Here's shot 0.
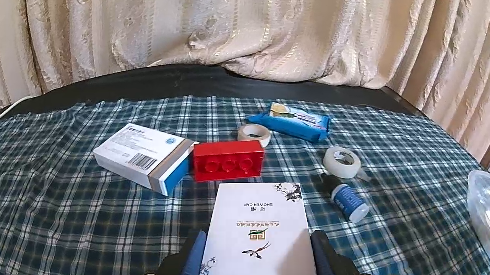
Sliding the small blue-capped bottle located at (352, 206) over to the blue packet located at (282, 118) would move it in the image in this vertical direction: up.
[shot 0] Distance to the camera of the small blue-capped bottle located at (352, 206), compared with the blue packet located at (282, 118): closer.
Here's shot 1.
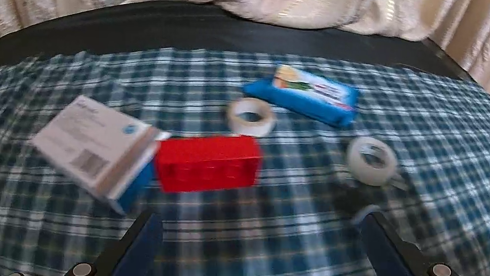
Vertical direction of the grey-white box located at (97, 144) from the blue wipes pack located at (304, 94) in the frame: down
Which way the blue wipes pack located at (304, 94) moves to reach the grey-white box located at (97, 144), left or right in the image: left.
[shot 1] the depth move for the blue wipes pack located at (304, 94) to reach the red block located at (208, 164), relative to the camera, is closer
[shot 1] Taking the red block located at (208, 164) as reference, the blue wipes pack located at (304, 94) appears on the right side in the photo.
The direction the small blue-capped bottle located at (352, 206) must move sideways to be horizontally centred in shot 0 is left.
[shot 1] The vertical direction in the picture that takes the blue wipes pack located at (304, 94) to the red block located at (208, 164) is down.
